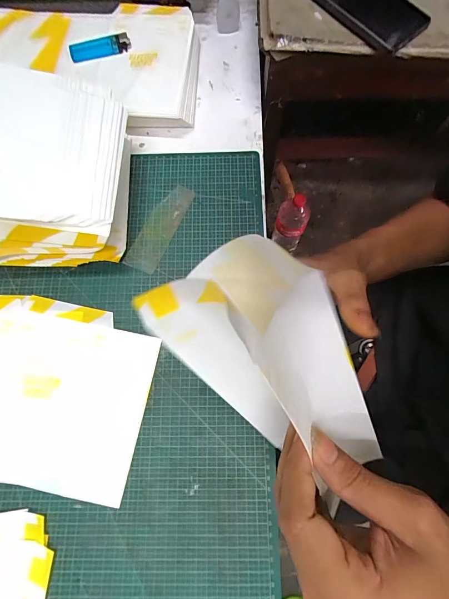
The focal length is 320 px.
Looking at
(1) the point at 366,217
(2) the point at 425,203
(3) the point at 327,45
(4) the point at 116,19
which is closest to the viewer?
(2) the point at 425,203

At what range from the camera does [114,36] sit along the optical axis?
1.498ft

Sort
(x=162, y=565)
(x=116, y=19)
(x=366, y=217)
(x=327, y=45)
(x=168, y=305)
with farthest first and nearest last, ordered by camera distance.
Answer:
(x=366, y=217) > (x=116, y=19) > (x=327, y=45) > (x=162, y=565) > (x=168, y=305)

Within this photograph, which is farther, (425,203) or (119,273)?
(119,273)

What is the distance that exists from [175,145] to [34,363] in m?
0.34

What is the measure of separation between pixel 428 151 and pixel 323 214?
0.37 m

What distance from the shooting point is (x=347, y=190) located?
1149 millimetres

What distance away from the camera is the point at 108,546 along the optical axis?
316mm

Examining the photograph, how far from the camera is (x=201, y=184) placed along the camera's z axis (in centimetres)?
43.0

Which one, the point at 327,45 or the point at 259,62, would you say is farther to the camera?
the point at 259,62

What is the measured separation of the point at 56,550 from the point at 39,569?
18 millimetres

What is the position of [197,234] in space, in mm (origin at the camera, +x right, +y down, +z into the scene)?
(-34, -82, 409)

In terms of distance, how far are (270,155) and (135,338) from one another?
0.75m

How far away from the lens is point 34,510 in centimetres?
32.4

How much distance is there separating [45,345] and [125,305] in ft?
0.32

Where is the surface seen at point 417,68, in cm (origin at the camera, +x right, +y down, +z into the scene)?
(23.7, -28.5, 39.8)

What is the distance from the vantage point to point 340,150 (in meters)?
0.91

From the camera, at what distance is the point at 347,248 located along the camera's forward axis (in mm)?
316

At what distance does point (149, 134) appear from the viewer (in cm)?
46.1

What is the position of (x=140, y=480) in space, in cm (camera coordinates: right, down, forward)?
(-8.6, 18.6, 33.2)

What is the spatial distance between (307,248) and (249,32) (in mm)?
677

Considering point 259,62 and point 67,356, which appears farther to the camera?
point 259,62

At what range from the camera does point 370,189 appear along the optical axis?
3.730ft
